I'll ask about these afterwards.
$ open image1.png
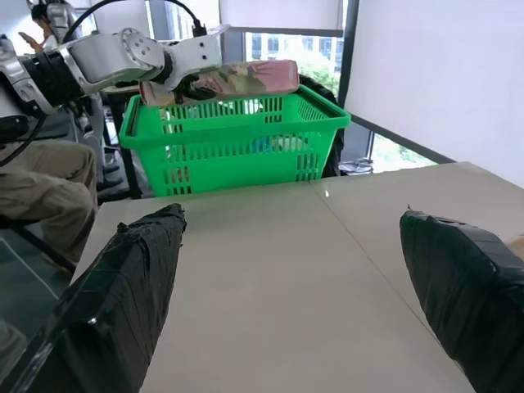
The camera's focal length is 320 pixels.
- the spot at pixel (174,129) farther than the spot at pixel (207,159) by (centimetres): 20.8
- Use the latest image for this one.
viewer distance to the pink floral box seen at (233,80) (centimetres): 57.2
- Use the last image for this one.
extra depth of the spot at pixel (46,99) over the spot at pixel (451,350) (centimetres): 25.9
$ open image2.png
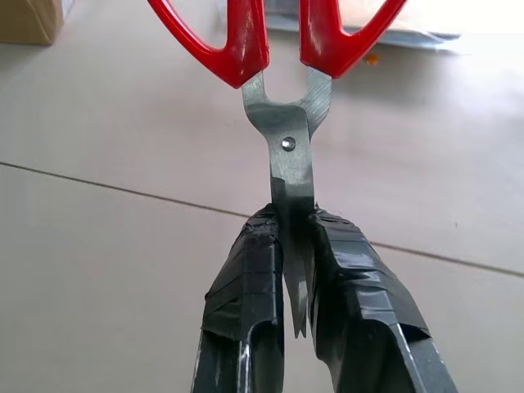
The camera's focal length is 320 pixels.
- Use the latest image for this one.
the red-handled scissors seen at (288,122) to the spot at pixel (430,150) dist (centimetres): 17.7
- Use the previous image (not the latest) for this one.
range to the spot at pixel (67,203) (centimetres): 101.5
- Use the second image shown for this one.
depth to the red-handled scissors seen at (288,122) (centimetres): 9.5
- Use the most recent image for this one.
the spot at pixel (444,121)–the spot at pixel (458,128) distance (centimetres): 1.1
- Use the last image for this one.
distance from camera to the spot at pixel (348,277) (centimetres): 6.2
